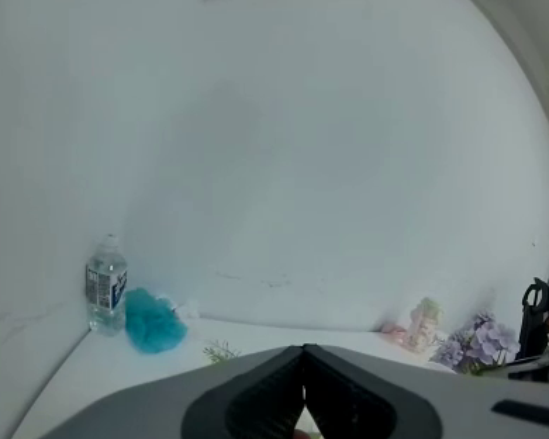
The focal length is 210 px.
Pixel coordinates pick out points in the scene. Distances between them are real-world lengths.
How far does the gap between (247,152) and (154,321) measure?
1.394ft

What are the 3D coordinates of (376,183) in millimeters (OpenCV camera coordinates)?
(290, -107, 566)

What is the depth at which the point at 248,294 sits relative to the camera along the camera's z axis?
0.535 metres

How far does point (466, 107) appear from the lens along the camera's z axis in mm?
608

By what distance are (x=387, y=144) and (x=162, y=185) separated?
23.99 inches

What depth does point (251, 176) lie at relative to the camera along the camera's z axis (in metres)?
0.502

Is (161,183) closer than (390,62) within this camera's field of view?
Yes

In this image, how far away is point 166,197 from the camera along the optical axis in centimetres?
47.1

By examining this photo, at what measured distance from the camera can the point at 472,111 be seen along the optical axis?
0.617 m

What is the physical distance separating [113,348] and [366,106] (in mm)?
823

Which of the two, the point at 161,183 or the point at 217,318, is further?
the point at 217,318

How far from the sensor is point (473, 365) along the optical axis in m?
0.179

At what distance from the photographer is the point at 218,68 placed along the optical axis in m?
0.455

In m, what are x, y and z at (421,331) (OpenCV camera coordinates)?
(0.450, 0.343, 0.511)

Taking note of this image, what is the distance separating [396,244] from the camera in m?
0.606

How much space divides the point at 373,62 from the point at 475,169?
603mm

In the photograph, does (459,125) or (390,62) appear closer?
(390,62)

